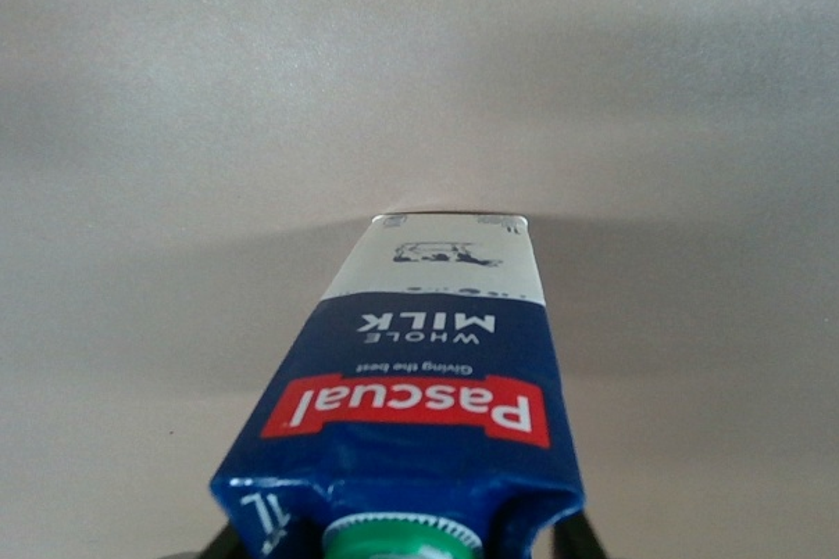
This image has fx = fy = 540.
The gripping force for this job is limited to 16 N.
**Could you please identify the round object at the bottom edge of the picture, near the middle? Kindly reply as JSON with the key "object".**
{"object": "green screw cap"}

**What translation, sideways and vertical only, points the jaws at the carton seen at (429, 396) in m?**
0.007 meters right, then 0.054 meters up.

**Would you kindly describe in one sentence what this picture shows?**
A blue and white Pascual whole milk carton is seen upside down from its top end against a plain, greyish-beige surface.

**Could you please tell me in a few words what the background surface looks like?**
A plain greyish-beige surface

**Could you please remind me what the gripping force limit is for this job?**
The gripping force limit is 16 N.

